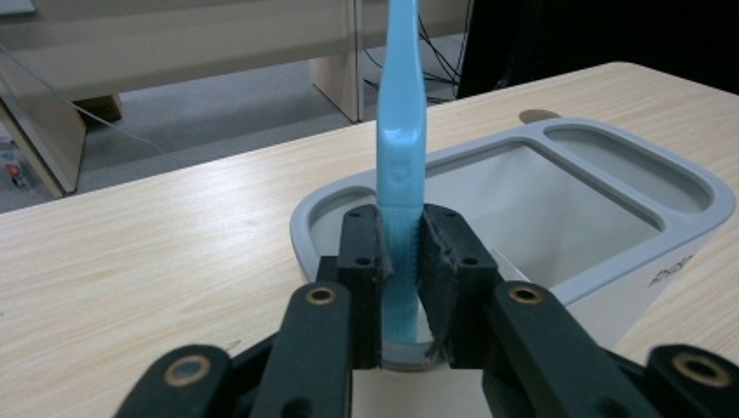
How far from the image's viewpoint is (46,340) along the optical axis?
0.217 m

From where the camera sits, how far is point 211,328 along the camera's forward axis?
22.1 cm

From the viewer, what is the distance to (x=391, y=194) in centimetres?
10.0

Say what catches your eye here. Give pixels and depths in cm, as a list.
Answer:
- handle (401, 131): 9.6 cm
- shallow narrow tray (623, 164): 15.9 cm

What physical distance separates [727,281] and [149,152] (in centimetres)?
178.4

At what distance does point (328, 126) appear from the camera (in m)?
1.705

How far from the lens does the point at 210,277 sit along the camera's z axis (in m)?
0.250

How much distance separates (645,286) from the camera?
0.107 m

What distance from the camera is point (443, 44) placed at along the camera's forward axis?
5.453 ft

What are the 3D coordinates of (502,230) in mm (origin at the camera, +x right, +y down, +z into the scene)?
(70, 12, 196)

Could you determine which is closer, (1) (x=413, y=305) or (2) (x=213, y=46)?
(1) (x=413, y=305)

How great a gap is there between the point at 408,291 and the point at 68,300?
0.805 feet

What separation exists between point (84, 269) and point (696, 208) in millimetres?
338

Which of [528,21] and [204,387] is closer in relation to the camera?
[204,387]

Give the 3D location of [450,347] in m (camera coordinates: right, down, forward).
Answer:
(0.017, 0.029, 0.078)

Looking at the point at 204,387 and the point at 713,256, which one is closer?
the point at 204,387

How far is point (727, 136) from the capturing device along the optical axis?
372 millimetres

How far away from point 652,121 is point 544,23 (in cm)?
95.1
